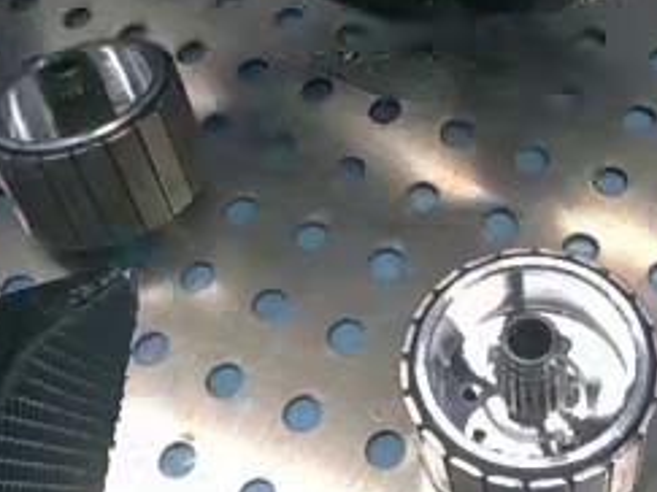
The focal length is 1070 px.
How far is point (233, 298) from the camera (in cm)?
19.4
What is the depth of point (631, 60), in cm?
21.6
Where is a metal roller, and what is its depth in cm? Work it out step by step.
Location: (93, 133)
Edges: (62, 52), (125, 242)
Span in the image = √((125 − 62)² + (242 − 52)²) = 200 px
Physical span ≈ 3.6 cm
Distance = focal length × physical span ÷ span in the image = 1070 × 3.6 ÷ 200 = 19.3 cm
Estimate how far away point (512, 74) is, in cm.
21.8
